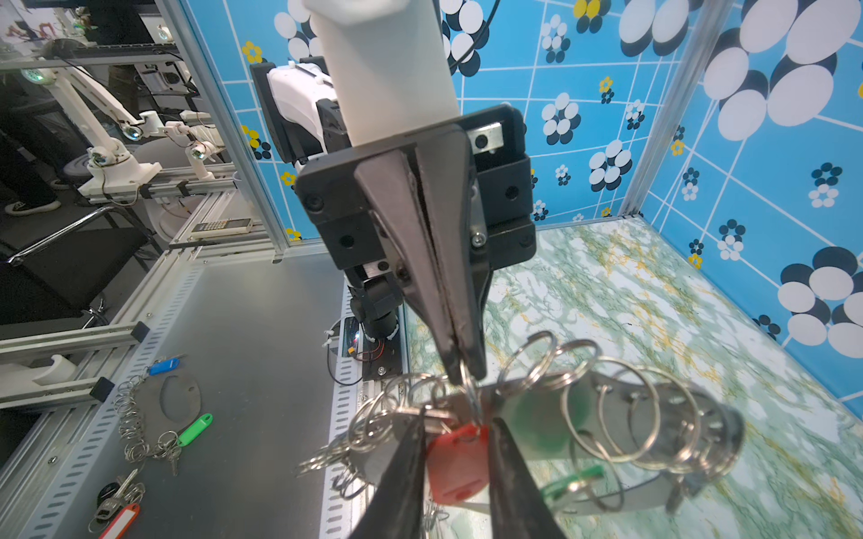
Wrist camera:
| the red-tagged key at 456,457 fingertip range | 0.8 centimetres |
